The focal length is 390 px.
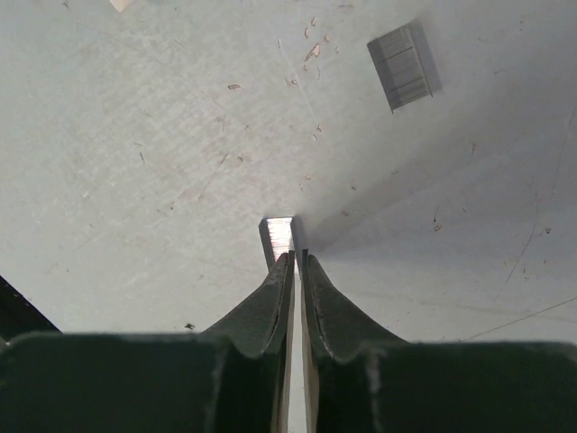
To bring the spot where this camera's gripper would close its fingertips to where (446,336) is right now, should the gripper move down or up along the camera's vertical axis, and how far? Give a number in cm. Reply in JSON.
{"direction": "down", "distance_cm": 3.4}

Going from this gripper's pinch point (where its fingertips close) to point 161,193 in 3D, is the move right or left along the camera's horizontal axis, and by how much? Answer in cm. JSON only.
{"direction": "left", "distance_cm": 5.3}

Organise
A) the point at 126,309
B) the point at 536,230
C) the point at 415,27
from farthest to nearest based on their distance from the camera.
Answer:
the point at 126,309 → the point at 536,230 → the point at 415,27

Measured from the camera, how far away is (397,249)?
147 mm

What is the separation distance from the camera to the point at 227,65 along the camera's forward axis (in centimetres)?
12.8

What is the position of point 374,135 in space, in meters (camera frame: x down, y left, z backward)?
(-0.027, -0.029, -0.129)

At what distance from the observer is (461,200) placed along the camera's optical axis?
0.134 metres

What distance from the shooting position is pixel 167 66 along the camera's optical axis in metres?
0.132

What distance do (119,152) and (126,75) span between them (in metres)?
0.030

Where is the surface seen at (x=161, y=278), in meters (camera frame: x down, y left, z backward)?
(0.028, 0.057, -0.177)

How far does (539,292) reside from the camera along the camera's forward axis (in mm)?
144

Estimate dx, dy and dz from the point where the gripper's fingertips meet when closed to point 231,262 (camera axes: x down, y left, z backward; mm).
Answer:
(3, 27, -16)

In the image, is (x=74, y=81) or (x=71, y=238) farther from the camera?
(x=71, y=238)

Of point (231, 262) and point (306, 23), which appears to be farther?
point (231, 262)

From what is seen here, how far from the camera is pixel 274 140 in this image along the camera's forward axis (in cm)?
13.7

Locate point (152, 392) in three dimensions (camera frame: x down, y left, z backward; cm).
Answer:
(1.4, 1.1, -3.2)

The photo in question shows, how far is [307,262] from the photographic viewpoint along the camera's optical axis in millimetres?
128

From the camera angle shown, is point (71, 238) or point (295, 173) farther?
point (71, 238)

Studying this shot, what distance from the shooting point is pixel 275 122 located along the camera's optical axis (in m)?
0.134

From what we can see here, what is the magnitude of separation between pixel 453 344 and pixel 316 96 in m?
0.106

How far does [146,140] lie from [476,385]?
0.460 feet

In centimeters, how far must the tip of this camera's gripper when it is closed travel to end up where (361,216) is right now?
3.0

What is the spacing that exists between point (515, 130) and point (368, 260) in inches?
2.68

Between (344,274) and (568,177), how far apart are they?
0.278ft

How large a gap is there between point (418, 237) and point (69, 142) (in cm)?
13.9

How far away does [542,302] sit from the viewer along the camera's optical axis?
146mm

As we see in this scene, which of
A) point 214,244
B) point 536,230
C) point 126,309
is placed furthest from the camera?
point 126,309
